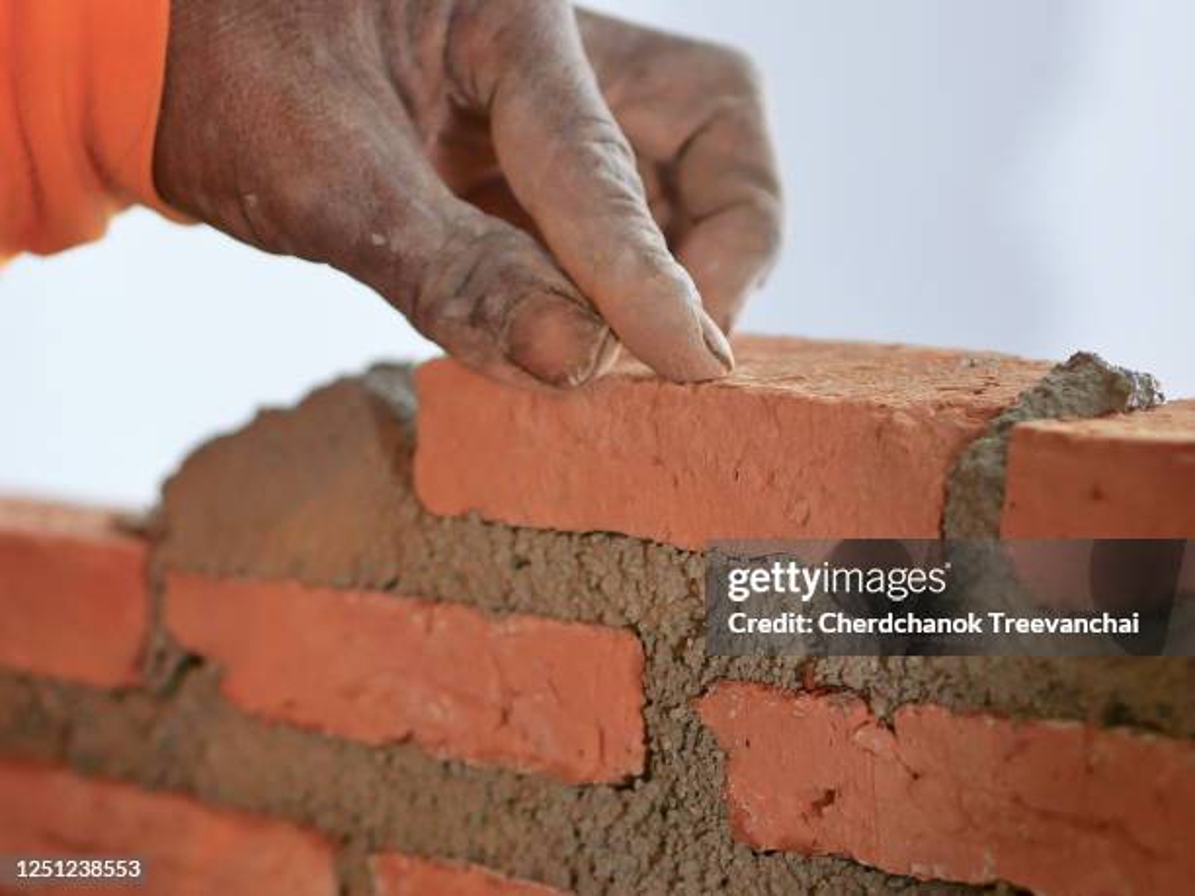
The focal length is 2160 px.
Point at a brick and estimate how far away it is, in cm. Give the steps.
Position in the image: (719, 442)
Endpoints: (414, 465), (1041, 371)
Size in the image = sqrt((1041 - 414)**2 + (465 - 371)**2) = 634 px
Real size ~ 12.0 cm
Depth = focal length * real size / size in the image = 2160 * 12.0 / 634 = 40.9 cm
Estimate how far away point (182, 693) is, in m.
0.501
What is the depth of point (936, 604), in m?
0.388
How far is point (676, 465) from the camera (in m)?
0.407
